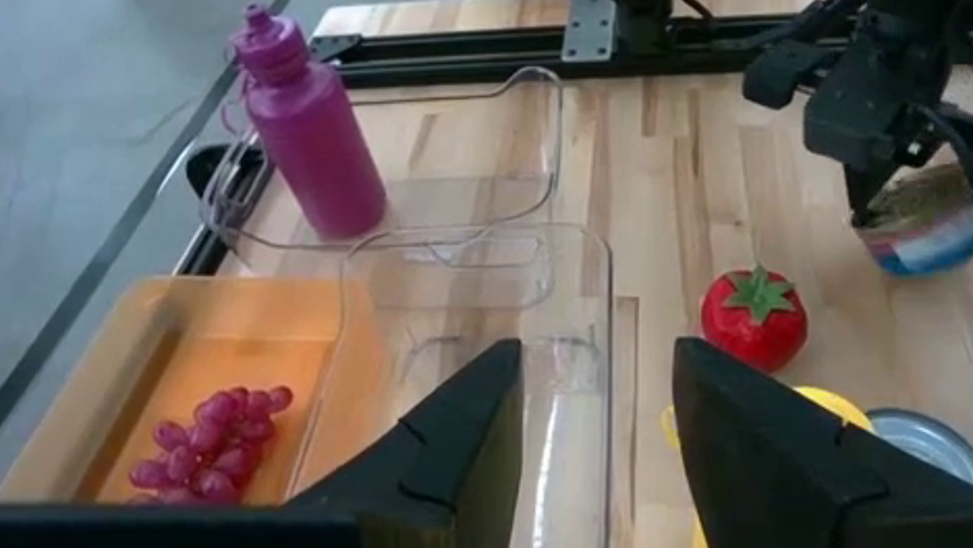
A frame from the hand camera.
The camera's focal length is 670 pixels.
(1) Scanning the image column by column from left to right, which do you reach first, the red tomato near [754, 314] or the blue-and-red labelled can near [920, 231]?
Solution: The red tomato.
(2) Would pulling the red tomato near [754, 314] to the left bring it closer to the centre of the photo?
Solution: Yes.
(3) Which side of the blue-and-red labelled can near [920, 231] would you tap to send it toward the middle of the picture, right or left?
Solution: Right.
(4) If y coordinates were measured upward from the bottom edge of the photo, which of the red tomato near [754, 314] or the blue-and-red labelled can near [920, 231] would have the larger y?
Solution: The blue-and-red labelled can.
